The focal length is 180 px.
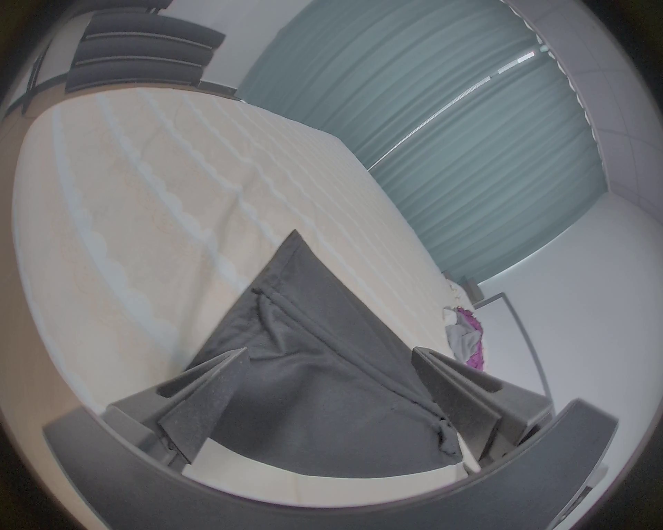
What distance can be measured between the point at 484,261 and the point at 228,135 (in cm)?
223.5

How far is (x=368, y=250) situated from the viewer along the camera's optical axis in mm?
408

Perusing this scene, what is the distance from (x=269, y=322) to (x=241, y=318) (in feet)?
0.078

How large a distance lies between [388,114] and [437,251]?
1358 mm

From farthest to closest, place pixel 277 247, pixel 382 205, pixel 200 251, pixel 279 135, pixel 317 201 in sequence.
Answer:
pixel 382 205 > pixel 279 135 > pixel 317 201 > pixel 277 247 > pixel 200 251

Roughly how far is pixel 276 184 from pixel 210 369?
273 mm

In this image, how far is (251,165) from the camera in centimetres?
24.3

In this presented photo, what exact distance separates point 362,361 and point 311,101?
1.904 meters

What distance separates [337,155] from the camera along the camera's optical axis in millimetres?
753

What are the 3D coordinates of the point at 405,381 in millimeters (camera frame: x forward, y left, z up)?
(237, -117, -181)

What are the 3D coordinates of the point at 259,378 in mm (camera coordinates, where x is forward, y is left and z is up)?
(115, 54, -84)

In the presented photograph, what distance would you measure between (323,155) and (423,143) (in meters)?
1.193

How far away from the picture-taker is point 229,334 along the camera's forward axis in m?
0.118

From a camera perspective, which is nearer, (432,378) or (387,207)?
(432,378)

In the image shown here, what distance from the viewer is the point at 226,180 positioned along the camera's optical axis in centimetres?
18.9

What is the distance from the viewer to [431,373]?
6.9 centimetres

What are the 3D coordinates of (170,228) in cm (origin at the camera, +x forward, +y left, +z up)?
(11.6, 13.4, 3.0)

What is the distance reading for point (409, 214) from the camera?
1.557 m

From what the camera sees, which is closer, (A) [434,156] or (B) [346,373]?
(B) [346,373]

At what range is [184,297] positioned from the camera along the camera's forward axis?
0.106 meters

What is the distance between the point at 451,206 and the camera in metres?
1.395

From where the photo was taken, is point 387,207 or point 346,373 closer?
point 346,373

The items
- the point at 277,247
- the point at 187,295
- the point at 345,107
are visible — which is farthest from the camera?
the point at 345,107
